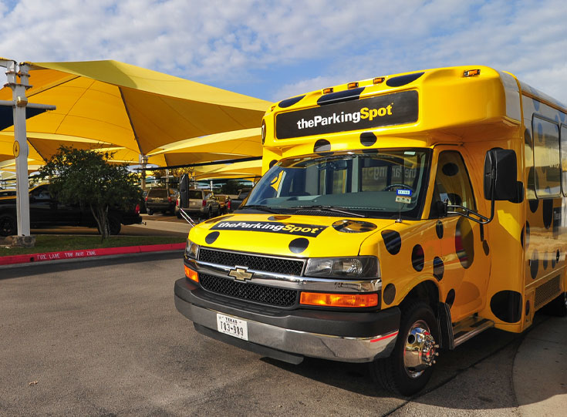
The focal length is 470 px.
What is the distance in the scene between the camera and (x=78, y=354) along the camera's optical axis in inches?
185

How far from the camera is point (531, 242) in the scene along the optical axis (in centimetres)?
487

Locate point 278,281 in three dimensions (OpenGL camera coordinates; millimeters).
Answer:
(-40, -540, -3496)

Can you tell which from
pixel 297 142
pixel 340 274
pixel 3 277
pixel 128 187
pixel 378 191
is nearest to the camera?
pixel 340 274

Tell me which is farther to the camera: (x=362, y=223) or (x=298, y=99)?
(x=298, y=99)

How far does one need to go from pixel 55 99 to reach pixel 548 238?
58.4 ft

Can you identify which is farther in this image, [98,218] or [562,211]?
[98,218]

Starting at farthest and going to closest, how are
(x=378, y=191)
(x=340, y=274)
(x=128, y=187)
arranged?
(x=128, y=187), (x=378, y=191), (x=340, y=274)

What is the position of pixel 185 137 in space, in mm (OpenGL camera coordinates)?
(-4540, 3289, -21984)

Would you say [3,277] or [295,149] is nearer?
[295,149]

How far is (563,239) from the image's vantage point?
5980 mm

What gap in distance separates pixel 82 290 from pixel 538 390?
6606 millimetres

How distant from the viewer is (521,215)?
4594 millimetres

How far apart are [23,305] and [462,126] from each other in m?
6.17

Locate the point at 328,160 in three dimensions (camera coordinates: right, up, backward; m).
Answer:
(0.45, 0.48, -4.72)

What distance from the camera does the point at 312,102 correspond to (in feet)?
16.3

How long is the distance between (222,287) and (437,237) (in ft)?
5.99

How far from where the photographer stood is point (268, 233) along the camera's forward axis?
3697mm

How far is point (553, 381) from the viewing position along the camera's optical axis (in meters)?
4.14

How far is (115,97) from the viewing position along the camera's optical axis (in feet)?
62.0

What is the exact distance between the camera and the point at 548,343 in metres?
5.20

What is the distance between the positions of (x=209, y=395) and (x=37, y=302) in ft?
14.2

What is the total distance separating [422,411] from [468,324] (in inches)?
50.2
